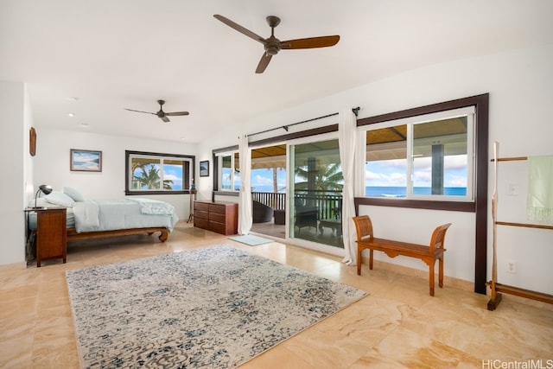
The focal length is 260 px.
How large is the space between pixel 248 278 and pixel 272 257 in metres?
1.04

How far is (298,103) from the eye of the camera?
495 centimetres

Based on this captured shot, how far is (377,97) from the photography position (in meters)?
3.85

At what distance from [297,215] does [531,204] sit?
11.3 ft

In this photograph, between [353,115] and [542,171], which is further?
[353,115]

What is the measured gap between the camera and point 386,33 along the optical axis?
2.66 metres

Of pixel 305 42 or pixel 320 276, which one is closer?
pixel 305 42

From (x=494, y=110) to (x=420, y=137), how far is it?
2.71 feet

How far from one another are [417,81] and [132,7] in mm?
3317

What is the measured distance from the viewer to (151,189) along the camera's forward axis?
793 cm

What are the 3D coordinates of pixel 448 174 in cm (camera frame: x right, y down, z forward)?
(213, -12, 327)

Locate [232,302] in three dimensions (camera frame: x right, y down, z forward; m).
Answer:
(-0.43, 1.17, 2.61)

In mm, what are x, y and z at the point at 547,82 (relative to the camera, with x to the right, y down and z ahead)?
(2649, -997, 2578)

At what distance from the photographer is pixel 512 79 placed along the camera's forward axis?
276cm

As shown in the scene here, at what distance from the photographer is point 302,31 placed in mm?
2695

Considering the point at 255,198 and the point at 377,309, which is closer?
the point at 377,309

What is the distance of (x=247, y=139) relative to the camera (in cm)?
615

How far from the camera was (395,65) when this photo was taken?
10.9 feet

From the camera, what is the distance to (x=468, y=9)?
2256 mm

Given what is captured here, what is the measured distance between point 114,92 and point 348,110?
3.89 meters

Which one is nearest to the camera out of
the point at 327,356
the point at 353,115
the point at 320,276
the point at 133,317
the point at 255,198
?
the point at 327,356

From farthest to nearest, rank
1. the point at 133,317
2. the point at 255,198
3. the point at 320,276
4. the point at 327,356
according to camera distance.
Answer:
the point at 255,198
the point at 320,276
the point at 133,317
the point at 327,356

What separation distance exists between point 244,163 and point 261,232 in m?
1.68
